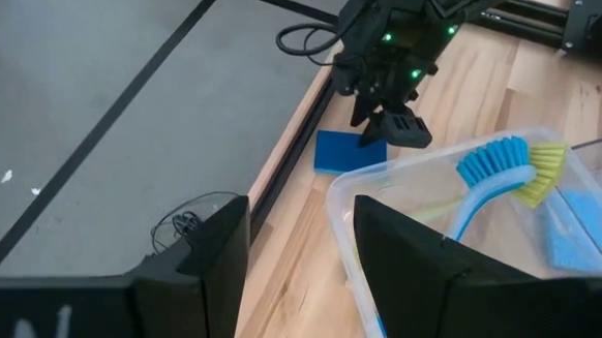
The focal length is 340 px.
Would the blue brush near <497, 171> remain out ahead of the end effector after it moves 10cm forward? yes
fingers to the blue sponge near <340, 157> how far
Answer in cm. 39.6
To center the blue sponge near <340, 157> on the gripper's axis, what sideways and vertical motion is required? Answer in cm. 8.7 right, 11.7 down
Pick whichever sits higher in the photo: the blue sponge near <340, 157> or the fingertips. the blue sponge near <340, 157>
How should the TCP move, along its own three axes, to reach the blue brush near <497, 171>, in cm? 20.6 right, 6.9 down, 20.3 forward
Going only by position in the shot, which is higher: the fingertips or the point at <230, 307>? the fingertips
